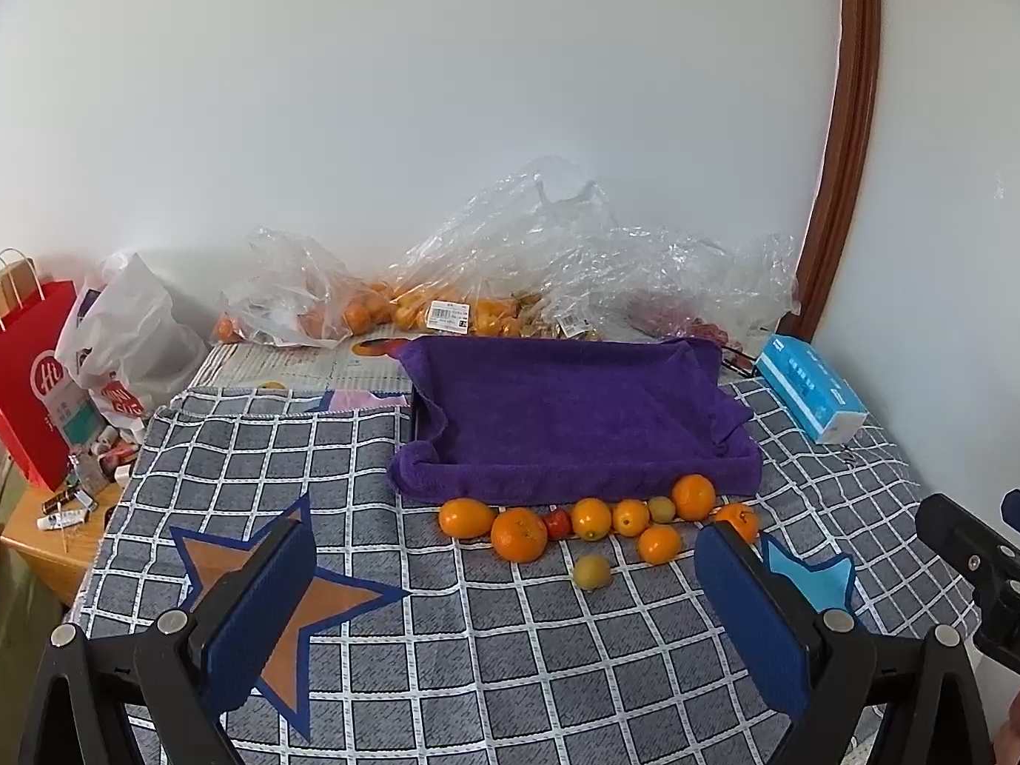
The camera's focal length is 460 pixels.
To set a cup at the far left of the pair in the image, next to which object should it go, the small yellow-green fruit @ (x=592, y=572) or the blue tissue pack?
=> the small yellow-green fruit
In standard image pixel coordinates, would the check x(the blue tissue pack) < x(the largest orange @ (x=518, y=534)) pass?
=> no
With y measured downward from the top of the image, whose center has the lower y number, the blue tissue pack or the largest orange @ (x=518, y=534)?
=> the blue tissue pack
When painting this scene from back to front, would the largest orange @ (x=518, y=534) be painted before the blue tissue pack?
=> no
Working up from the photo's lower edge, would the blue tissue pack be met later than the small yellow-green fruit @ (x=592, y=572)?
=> yes
